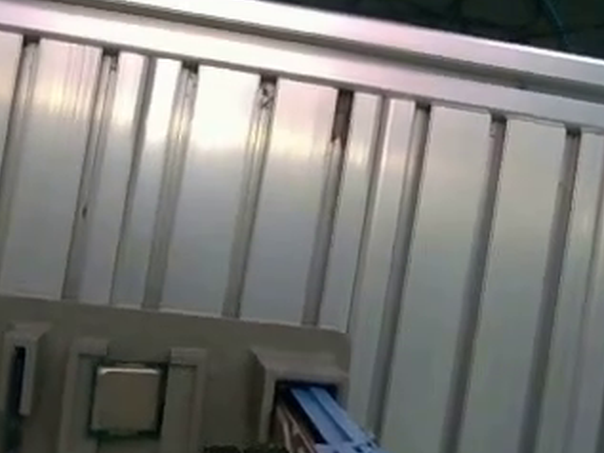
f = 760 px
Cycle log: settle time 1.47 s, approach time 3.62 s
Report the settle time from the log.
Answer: 1.47 s
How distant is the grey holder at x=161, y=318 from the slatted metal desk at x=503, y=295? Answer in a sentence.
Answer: I'd say 6.9 inches.
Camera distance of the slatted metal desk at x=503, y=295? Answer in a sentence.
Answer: It's roughly 15.9 inches from the lens.
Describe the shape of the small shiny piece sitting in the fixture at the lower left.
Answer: It is roughly square.
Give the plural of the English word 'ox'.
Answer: Oxen
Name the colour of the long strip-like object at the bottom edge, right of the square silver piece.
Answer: Blue
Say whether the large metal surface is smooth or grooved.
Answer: The metal surface is grooved.
